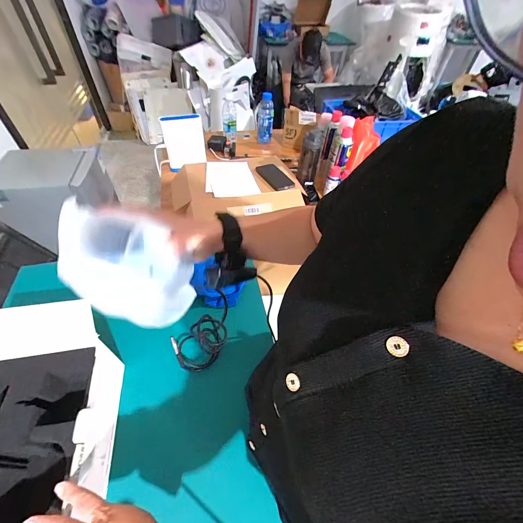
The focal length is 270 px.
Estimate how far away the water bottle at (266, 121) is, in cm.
120.5
